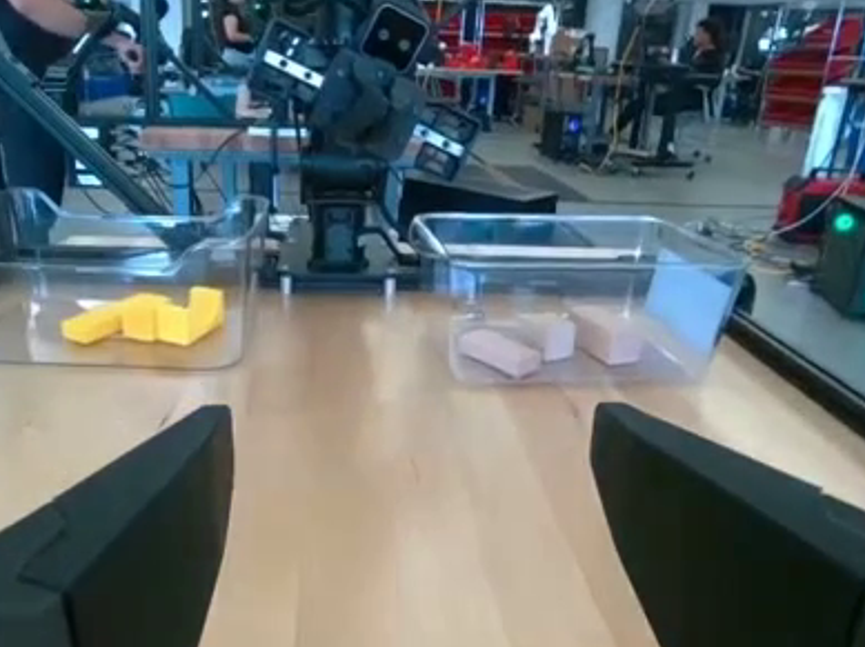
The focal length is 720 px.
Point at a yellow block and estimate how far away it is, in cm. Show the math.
Location: (90, 327)
Endpoints: (66, 337), (116, 316)
Size in the image = √((116 − 66)² + (337 − 316)²) = 54 px
Physical size ≈ 4.0 cm
Depth = focal length × physical size ÷ size in the image = 720 × 4.0 ÷ 54 = 53.3 cm
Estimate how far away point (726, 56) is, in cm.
509.2
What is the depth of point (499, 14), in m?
5.450
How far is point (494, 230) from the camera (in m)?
0.635
